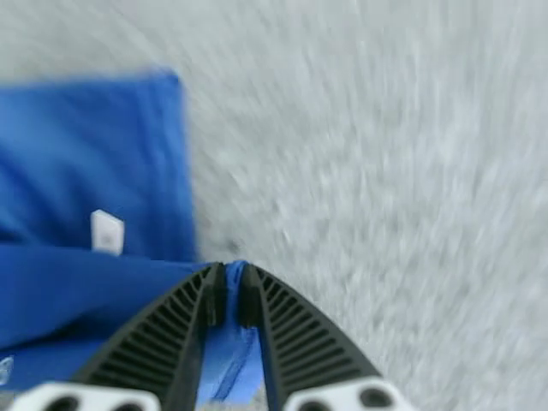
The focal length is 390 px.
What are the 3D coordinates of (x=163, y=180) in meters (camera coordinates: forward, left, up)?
(0.232, 0.062, 0.013)

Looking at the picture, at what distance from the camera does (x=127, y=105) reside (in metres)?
0.240

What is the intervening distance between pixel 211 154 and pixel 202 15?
99 mm

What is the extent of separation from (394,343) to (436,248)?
5.8cm

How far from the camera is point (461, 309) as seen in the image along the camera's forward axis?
213 millimetres

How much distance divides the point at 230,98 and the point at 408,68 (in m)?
0.114

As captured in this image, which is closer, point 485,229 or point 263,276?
point 263,276

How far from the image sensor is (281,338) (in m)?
0.095

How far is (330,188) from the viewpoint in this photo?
233mm

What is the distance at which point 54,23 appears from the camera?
275 mm

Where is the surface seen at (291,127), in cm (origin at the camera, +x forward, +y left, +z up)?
(24.3, -1.5, 4.7)

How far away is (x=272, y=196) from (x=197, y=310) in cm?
13.4

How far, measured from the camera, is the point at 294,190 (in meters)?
0.234

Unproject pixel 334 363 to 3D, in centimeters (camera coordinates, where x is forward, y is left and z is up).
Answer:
(8.5, -1.4, -3.5)

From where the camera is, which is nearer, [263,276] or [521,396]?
[263,276]

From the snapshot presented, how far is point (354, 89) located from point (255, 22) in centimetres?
7.9

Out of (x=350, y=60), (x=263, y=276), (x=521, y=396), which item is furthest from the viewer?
(x=350, y=60)

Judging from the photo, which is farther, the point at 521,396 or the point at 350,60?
the point at 350,60

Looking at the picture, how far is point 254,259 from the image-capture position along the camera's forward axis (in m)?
0.226

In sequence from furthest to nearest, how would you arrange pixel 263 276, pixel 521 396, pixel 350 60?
pixel 350 60 > pixel 521 396 > pixel 263 276

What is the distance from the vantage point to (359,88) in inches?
9.69

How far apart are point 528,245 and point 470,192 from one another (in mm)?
42

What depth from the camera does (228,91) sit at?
25.1 centimetres
